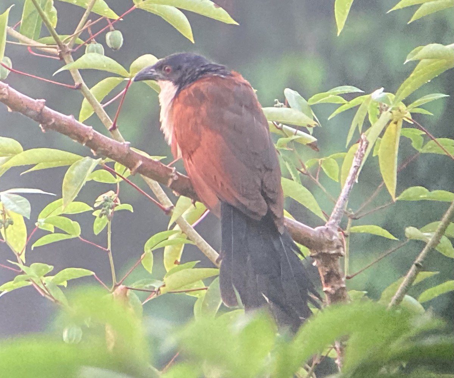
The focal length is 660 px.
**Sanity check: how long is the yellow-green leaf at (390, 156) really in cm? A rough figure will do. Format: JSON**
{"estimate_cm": 9}

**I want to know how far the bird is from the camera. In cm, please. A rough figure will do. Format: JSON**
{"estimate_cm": 76}

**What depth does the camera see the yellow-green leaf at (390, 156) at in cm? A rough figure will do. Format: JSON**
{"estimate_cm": 73}

